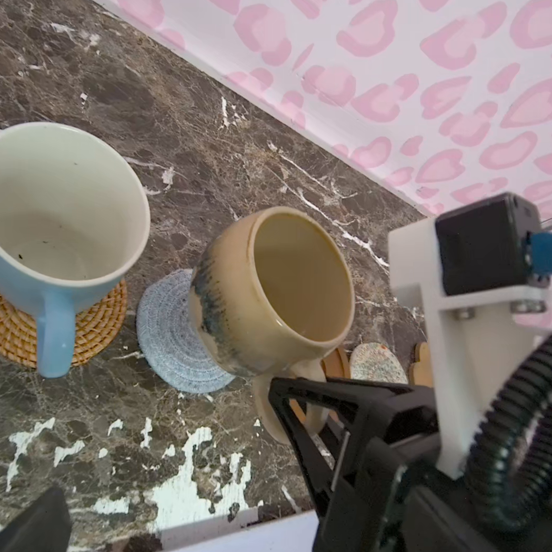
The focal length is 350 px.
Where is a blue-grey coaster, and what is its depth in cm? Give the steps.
Pixel: (173, 341)
Opposite edges: (156, 281), (199, 393)
Size in the image = √((199 - 156)² + (393 - 281)²) = 120 px
Real size ≈ 9.7 cm
Depth = focal length · real size / size in the image = 350 · 9.7 / 120 = 28.3 cm
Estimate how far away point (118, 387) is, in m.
0.27
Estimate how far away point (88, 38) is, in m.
0.34
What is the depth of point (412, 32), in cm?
40.7
